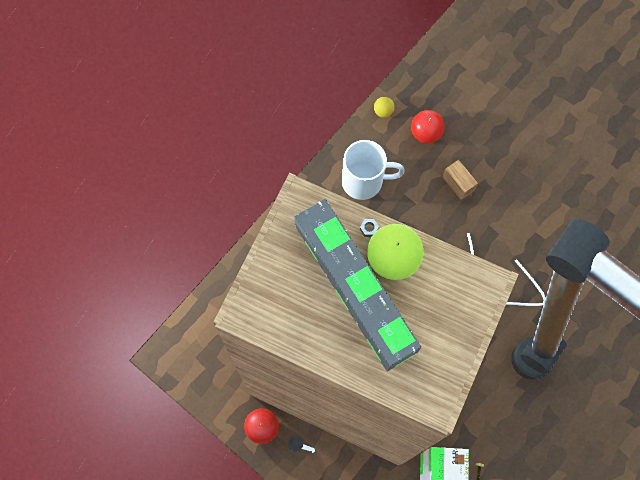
1. Let me know the depth of the mug at <366, 166>.
About 1.80 meters.
2. Does the key at <298, 445> or the spot at pixel <61, 268> sit farther from the camera?
The spot at pixel <61, 268>.
3. Please tell me the depth of the spot at pixel <267, 427> as seen from the camera.
About 1.61 meters.
4. Could you estimate how far the ball at <384, 107> is from the camera?
About 1.80 meters.
5. Compare the spot at pixel <53, 207> with the block at <459, 179>: which one is closer to the camera?
The block at <459, 179>.
